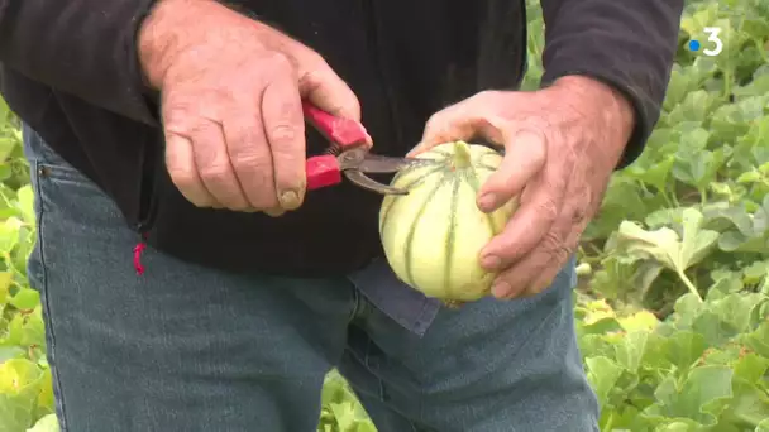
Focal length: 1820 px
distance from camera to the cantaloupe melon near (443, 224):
139 cm
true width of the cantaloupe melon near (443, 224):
12 cm
